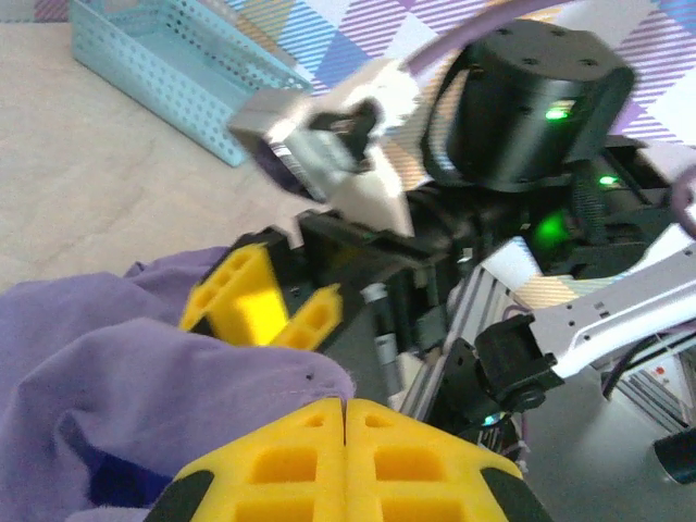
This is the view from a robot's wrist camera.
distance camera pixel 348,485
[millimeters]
61mm
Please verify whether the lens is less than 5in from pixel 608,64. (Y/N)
N
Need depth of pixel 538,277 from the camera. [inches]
29.5in
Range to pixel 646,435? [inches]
28.0in
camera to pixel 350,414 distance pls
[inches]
3.2in
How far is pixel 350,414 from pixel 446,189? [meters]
0.169m
